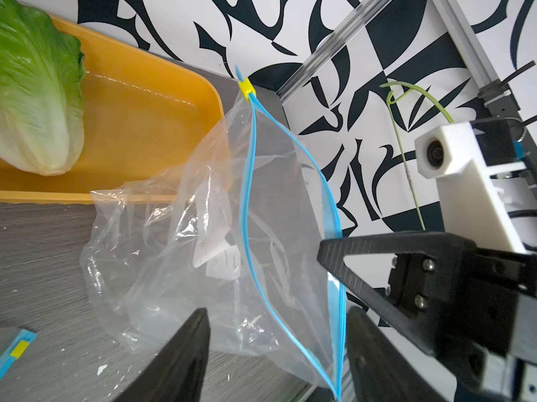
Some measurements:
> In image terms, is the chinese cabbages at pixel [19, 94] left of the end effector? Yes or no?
yes
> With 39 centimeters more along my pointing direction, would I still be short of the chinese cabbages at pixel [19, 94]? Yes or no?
no
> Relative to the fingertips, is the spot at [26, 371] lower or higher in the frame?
lower
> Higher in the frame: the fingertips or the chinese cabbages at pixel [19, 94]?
the chinese cabbages at pixel [19, 94]
